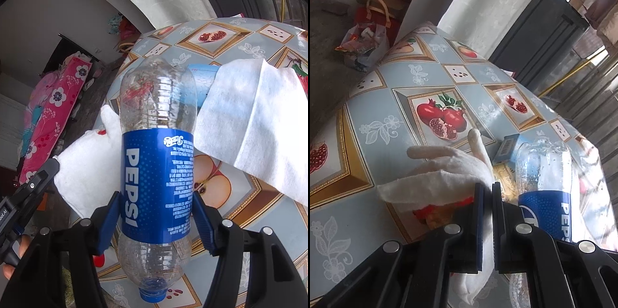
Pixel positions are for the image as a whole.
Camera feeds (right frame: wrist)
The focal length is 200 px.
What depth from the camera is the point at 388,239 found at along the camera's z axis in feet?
0.56

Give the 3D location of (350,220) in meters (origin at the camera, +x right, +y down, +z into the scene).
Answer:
(-0.108, 0.063, 0.159)

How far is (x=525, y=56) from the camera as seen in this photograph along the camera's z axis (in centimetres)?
90.9

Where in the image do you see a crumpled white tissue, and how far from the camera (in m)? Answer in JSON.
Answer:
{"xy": [446, 177], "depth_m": 0.133}

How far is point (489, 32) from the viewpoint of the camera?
2.495ft

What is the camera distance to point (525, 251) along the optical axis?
2.75 inches

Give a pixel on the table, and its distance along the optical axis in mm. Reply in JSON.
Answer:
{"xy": [333, 187], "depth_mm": 165}

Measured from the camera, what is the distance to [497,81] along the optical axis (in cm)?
45.6

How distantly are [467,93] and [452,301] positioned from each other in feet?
1.09

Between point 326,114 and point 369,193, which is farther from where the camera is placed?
point 326,114

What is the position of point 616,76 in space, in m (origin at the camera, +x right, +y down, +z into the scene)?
(1.172, -0.599, 1.138)

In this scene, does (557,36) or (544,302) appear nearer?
(544,302)

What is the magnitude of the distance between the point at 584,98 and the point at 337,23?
210.0 cm

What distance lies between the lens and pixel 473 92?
0.38 meters

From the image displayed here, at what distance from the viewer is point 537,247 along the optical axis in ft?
0.21

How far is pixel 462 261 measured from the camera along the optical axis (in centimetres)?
6.8

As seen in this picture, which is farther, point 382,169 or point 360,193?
point 382,169

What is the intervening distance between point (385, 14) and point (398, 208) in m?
1.05

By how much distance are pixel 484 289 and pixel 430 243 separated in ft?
0.53
